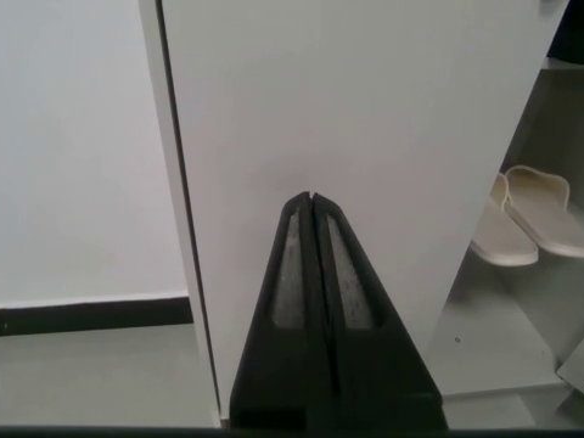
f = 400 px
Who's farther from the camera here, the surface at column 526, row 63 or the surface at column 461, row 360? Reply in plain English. Farther: the surface at column 461, row 360
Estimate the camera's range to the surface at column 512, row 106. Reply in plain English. It's about 0.24 metres away.
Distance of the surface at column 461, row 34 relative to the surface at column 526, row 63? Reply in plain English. It's about 0.05 metres.
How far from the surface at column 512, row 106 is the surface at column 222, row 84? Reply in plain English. Around 0.17 metres.
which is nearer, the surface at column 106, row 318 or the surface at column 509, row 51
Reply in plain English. Pretty sure it's the surface at column 509, row 51.
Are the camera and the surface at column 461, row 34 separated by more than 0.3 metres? No.
